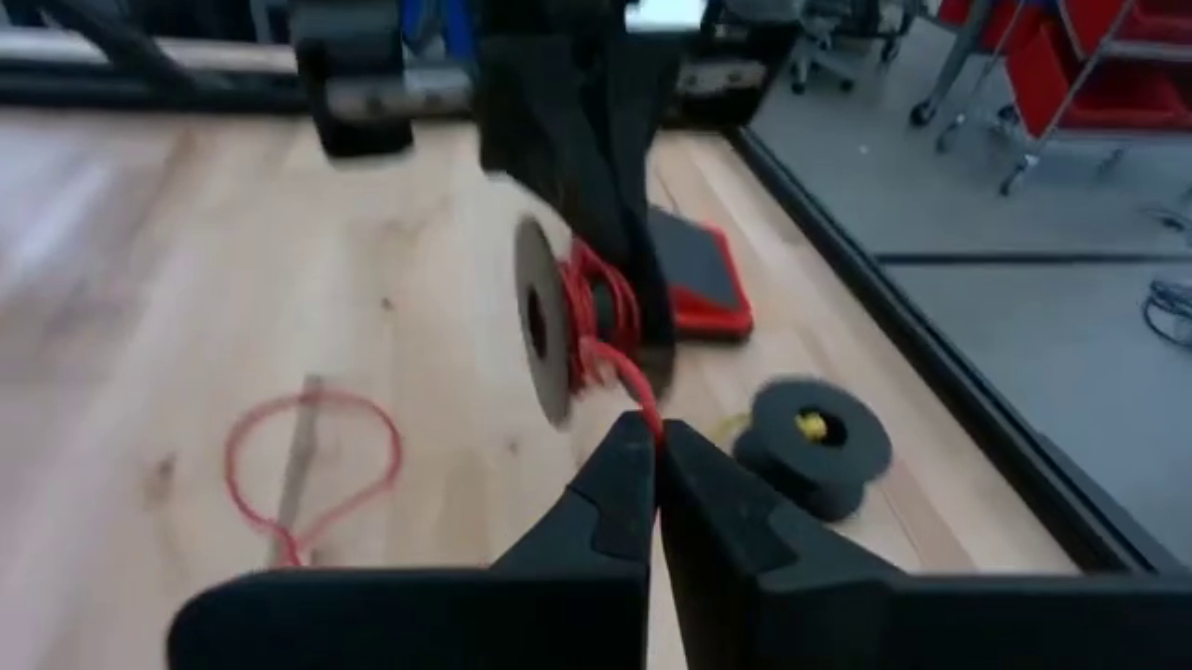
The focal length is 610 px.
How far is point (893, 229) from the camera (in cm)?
213.7
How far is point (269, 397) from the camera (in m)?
0.301
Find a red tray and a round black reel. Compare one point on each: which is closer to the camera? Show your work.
Red tray: pixel (1127, 99), depth ~ 243.7 cm
Round black reel: pixel (812, 443), depth ~ 27.8 cm
Compare the depths: 27.8 < 243.7
Closer: round black reel
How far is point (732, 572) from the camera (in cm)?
6.5
